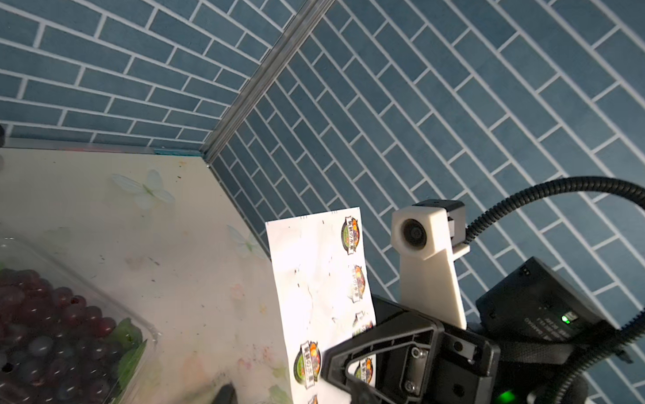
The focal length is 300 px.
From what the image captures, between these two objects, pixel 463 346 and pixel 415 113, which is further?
pixel 415 113

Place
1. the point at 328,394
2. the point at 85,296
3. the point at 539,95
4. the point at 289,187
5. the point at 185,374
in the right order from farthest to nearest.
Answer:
the point at 289,187
the point at 539,95
the point at 185,374
the point at 85,296
the point at 328,394

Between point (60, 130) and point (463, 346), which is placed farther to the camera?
point (60, 130)

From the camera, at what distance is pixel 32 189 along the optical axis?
0.375 m

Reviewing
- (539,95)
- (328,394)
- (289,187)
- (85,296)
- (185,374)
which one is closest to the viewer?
(328,394)

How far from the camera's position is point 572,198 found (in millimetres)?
547

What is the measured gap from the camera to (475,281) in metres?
0.611

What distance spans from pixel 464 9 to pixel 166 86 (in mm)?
562

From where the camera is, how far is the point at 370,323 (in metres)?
0.201

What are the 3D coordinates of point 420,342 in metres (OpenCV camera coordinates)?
(0.061, 0.085, 0.195)

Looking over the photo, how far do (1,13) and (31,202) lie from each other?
210mm

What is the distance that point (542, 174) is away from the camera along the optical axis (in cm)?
55.8

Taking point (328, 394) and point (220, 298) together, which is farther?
point (220, 298)

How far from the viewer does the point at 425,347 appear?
193mm

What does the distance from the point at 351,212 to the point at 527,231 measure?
511 millimetres

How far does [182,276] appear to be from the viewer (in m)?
0.483

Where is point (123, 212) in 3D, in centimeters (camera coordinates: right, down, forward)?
(-33.5, 1.7, 46.7)

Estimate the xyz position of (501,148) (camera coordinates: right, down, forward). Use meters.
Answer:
(0.317, -0.087, 0.576)

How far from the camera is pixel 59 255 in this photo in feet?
1.160

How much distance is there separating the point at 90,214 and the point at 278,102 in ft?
1.511

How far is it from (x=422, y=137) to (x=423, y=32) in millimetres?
183

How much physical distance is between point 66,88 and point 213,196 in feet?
1.080

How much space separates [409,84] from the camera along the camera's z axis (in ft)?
2.041
